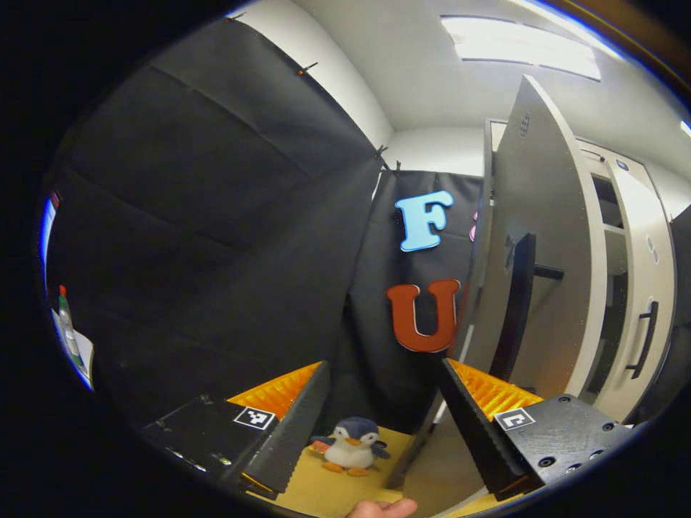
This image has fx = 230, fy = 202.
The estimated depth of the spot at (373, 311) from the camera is 1.02 metres.
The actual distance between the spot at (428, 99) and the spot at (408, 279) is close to 1.91 metres.
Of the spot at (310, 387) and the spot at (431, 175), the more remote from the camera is the spot at (431, 175).
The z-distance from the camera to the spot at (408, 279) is 1.04 metres.
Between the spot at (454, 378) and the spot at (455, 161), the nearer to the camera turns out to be the spot at (454, 378).
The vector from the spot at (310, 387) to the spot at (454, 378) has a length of 0.08 metres.
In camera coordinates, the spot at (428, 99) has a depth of 1.56 metres.
